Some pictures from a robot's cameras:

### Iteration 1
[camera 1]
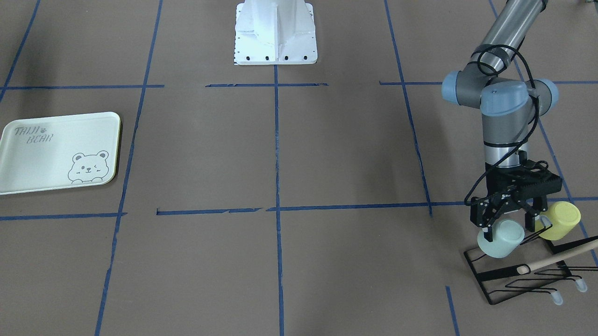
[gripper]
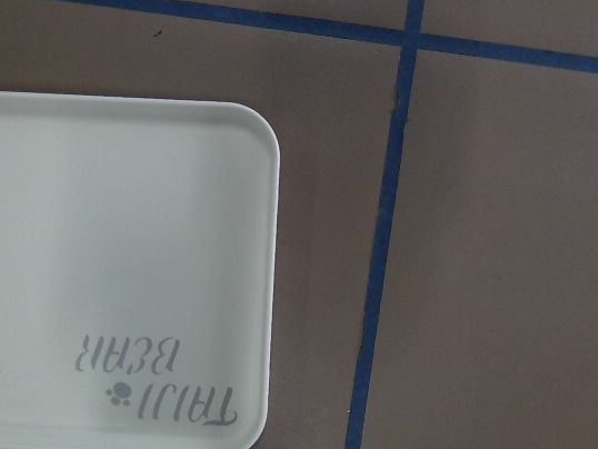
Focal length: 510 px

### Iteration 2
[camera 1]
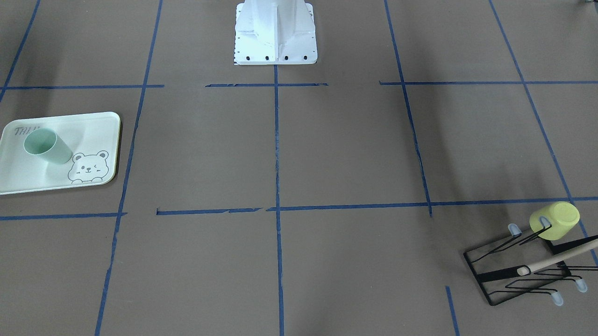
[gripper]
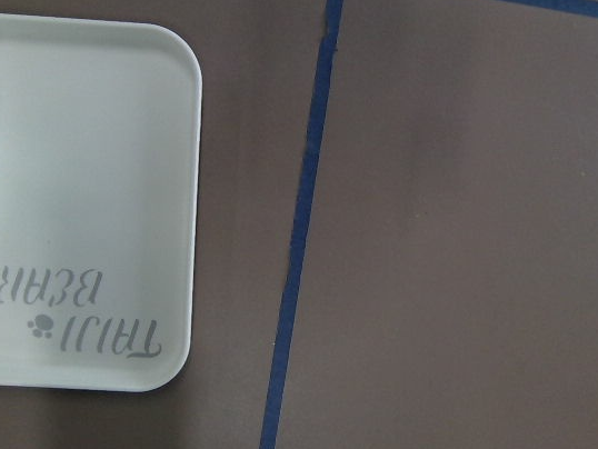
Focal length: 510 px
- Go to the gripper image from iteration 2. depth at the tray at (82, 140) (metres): 0.32
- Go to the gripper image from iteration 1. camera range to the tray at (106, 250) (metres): 0.33
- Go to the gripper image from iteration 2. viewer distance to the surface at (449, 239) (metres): 0.34
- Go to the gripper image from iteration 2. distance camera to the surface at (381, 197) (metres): 0.33
